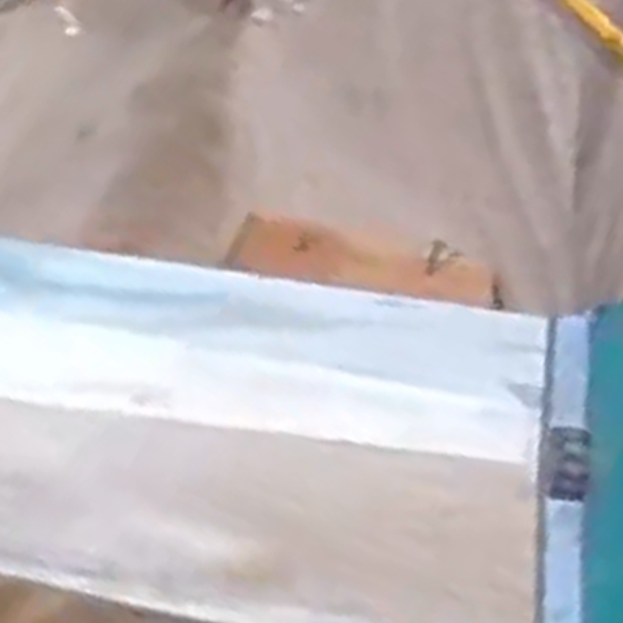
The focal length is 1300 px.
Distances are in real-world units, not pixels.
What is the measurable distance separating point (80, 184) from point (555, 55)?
21.6cm

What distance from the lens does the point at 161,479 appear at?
1.283ft

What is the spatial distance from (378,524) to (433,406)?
39 millimetres

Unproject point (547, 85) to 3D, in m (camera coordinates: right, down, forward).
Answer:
(0.103, -0.100, 0.571)

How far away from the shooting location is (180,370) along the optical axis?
0.385 m

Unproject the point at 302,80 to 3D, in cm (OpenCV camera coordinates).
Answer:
(-0.4, -10.2, 56.6)

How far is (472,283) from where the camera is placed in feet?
1.704

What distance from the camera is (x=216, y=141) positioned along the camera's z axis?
555 millimetres

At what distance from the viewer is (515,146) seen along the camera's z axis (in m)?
0.561

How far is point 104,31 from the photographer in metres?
0.578

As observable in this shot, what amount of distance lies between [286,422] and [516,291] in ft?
0.606

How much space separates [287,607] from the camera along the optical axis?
1.321 feet

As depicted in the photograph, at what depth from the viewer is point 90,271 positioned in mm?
429

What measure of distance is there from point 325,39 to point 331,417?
0.809 ft

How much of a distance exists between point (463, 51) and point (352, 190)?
87mm

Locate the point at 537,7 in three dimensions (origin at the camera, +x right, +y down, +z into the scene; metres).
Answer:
(0.102, -0.137, 0.584)

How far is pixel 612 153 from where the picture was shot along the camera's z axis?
0.565 metres

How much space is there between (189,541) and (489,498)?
91mm
